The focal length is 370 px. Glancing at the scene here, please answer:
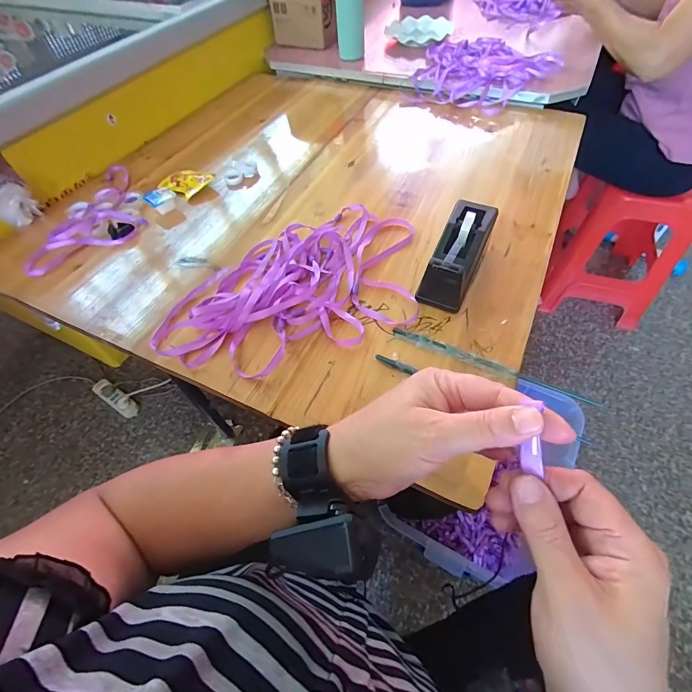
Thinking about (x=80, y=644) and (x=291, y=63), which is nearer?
(x=80, y=644)

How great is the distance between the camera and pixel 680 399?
116.5 centimetres

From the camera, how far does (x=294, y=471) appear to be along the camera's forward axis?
0.228m

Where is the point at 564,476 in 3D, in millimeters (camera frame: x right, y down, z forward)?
(121, 72, 203)

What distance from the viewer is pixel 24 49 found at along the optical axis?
5.344 feet

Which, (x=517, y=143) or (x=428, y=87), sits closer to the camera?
(x=517, y=143)

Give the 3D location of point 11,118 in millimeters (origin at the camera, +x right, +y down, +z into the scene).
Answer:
(-555, -378, 608)

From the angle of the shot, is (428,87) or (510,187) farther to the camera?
(428,87)

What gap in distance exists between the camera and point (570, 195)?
1.313 meters

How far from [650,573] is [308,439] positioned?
7.32 inches

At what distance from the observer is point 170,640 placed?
0.634 ft

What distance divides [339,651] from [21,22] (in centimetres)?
225.2

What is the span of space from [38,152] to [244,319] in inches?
22.03

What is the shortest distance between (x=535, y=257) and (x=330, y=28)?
90.3 cm

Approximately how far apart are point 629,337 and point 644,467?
494mm

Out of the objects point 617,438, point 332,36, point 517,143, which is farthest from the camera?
point 617,438

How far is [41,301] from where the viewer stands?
57.7 cm

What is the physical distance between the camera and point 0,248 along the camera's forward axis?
0.633 meters

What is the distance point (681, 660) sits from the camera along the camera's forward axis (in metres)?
0.823

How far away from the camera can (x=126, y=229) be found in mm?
617

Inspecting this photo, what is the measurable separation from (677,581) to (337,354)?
1.085 m

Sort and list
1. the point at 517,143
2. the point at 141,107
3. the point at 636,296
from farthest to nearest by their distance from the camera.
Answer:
the point at 636,296
the point at 141,107
the point at 517,143

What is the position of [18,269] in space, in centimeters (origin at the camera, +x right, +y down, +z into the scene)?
(-53.7, -12.5, 60.1)
